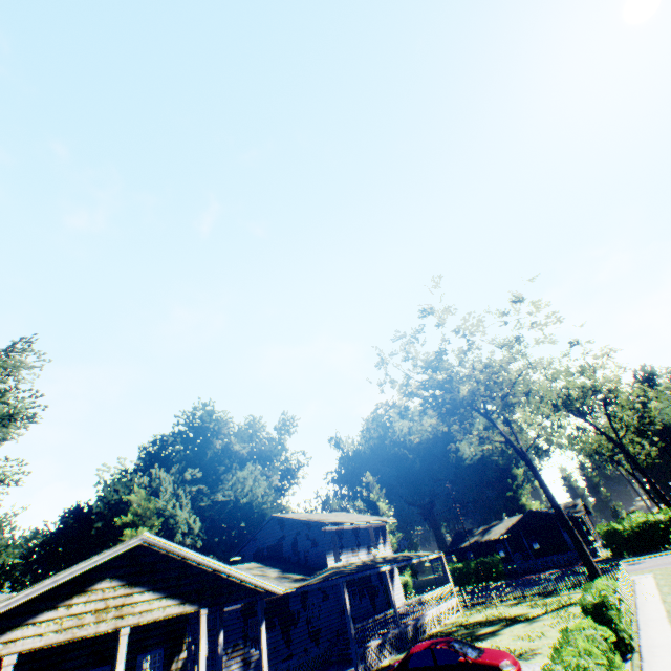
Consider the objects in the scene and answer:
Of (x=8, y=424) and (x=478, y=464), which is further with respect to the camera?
(x=478, y=464)

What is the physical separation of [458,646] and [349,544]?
1783 cm

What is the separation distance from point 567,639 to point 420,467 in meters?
63.4

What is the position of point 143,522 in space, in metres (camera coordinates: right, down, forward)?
(-18.42, 17.92, 32.12)

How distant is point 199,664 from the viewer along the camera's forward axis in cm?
1042

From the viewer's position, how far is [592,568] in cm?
2305

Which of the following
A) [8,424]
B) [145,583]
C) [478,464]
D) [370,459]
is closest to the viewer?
[145,583]

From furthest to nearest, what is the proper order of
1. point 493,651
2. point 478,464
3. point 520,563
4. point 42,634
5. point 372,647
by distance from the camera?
1. point 478,464
2. point 520,563
3. point 372,647
4. point 493,651
5. point 42,634

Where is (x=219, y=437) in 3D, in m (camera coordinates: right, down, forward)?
(-17.07, 15.06, 49.44)

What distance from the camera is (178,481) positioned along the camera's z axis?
131 feet

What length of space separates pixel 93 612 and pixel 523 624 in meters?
22.9

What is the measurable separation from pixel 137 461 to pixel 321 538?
1575 inches

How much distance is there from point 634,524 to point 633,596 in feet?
73.7

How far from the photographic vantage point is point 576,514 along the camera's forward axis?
4531 cm

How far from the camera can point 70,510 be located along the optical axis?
39031 millimetres

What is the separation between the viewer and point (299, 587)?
69.9 ft

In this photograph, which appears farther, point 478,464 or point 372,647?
point 478,464

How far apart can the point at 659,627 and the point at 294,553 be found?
23.1 metres

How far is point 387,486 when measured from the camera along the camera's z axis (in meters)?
75.4

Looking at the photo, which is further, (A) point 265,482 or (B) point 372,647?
(A) point 265,482

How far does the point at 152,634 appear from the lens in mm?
13797

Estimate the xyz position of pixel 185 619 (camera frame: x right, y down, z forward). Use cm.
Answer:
(-670, 1263, 1495)

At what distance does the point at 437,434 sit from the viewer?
7881 cm
